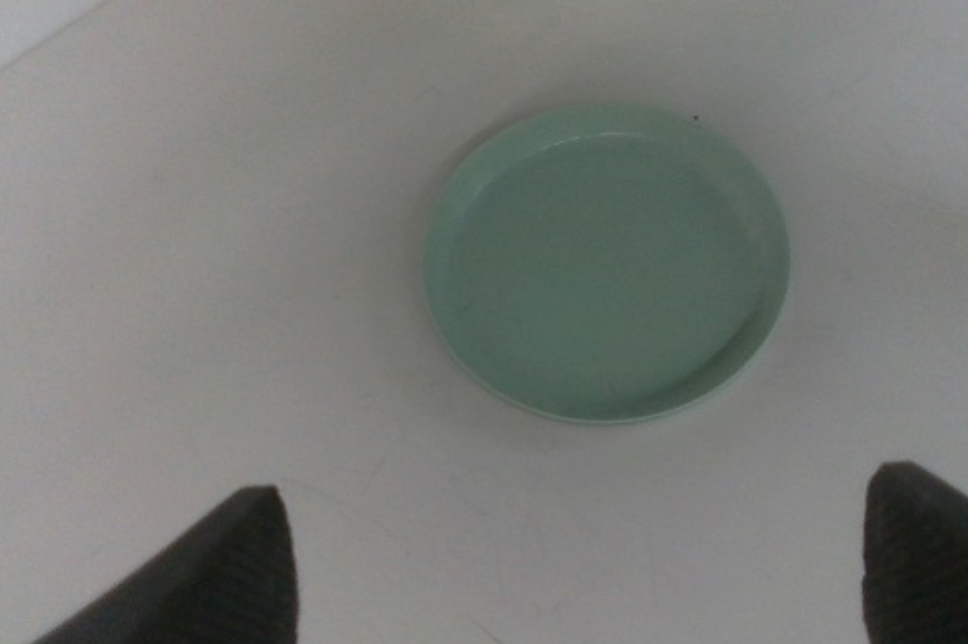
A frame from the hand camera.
From this photo, how wide is the green bowl?
I'd estimate 19.2 cm.

I'd like the distance from the camera to the green bowl.
50.6 cm.

